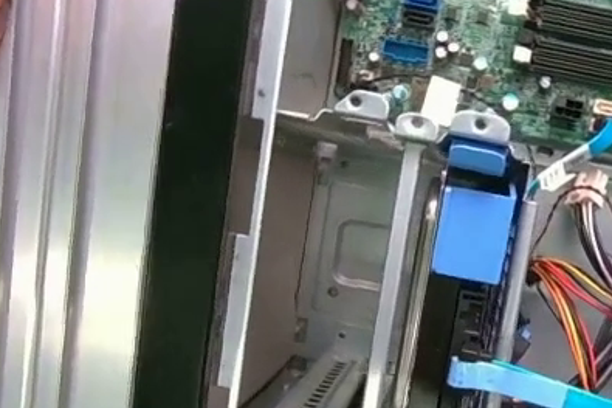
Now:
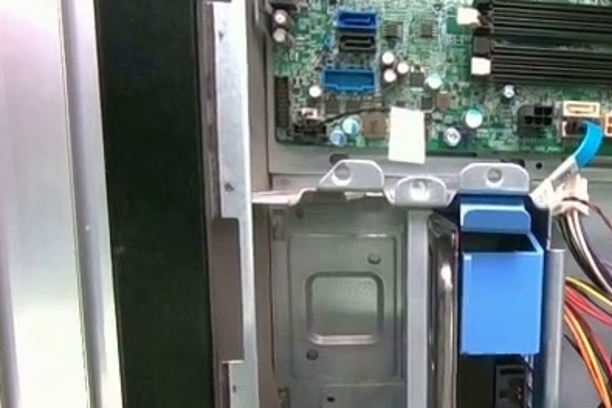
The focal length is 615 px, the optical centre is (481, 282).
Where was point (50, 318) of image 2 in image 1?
[120, 219]
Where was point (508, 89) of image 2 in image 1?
[545, 80]
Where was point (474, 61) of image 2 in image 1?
[517, 48]
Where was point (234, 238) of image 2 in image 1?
[258, 135]
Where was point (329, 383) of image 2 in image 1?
[343, 321]
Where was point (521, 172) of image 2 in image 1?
[504, 125]
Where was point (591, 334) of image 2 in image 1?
[575, 312]
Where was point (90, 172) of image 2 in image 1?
hidden
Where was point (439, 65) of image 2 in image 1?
[488, 50]
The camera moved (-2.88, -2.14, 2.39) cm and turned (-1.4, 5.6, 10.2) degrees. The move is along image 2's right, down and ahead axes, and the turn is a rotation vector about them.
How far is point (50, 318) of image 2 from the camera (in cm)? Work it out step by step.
Same point in image 1: (120, 219)
Lens distortion: too large to triangulate
Depth ≈ 28.9 cm
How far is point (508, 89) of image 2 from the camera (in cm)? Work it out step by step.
Same point in image 1: (545, 80)
Lens distortion: small
Corrected for the turn = (545, 80) rotated by (1.4, -5.6, -10.2) degrees = (447, 61)
Parallax in x = 447 − 508 = -61 px
Pixels from centre = 447 − 481 = -34 px
Depth = (focal length × move right − pixels from centre × move ahead) ÷ parallax = (615 × (-2.88) − (-34) × 2.39) ÷ (-61) = (-1771.2 − (-81.26)) ÷ (-61) = -1689.94 ÷ (-61) = 27.7 cm
